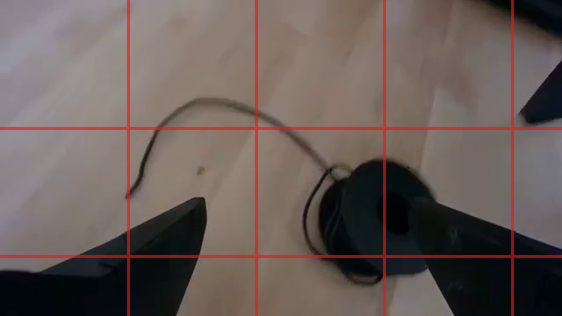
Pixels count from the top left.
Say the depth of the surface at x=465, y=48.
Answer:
31.1 cm.
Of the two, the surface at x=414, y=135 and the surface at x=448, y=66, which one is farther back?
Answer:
The surface at x=448, y=66.
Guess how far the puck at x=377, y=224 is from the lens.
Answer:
16.1 cm.
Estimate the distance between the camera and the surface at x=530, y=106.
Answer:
16.1 cm.
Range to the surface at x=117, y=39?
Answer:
21.6 cm.
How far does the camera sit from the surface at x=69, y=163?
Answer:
17.1 cm.
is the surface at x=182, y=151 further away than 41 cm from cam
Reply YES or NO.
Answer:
NO.
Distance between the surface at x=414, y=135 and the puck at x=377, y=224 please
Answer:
11.6 cm.
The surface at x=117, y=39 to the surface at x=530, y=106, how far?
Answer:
28.1 cm.
